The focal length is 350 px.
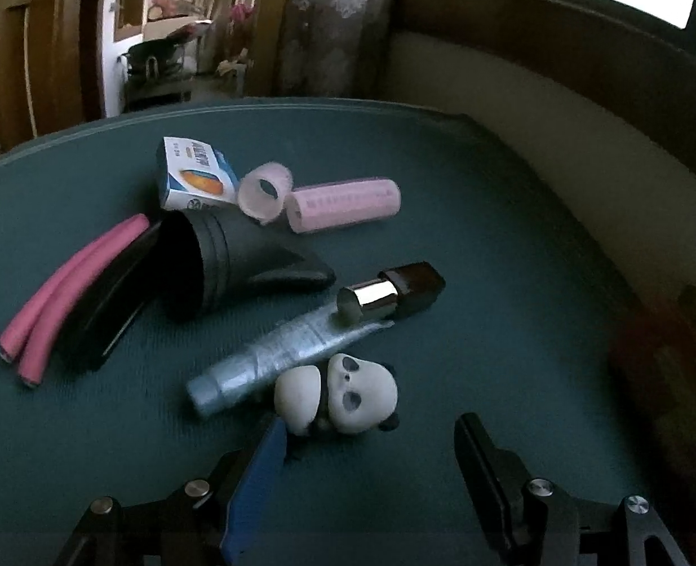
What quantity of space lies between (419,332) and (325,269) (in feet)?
0.195

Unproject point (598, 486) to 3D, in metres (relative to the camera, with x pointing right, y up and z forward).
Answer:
(0.131, -0.103, 0.122)

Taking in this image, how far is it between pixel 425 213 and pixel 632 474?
0.760ft

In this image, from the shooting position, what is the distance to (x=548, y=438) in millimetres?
141

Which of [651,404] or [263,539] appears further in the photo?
[651,404]

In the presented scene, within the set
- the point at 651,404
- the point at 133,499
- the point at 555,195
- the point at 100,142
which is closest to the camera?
the point at 133,499

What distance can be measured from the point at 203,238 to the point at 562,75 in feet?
1.399

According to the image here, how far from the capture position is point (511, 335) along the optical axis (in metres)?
0.186

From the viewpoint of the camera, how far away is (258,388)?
0.130 metres

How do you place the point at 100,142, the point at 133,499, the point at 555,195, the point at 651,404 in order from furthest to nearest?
the point at 555,195 > the point at 100,142 > the point at 651,404 > the point at 133,499

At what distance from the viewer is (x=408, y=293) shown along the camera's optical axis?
169 mm

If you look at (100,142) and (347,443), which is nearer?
(347,443)

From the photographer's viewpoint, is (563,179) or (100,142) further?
(563,179)

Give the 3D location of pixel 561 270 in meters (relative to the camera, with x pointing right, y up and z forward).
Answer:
(0.175, 0.015, 0.247)

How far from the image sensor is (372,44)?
0.535m

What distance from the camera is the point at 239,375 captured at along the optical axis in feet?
0.418

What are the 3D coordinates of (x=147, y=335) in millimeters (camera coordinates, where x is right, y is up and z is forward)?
(-99, -23, 149)

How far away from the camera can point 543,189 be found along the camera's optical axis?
0.347 meters

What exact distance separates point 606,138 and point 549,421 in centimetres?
32.6

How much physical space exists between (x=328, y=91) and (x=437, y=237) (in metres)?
0.422

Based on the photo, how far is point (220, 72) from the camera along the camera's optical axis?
2822 millimetres

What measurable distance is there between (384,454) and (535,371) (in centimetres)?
10.3

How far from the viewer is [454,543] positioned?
0.103 m
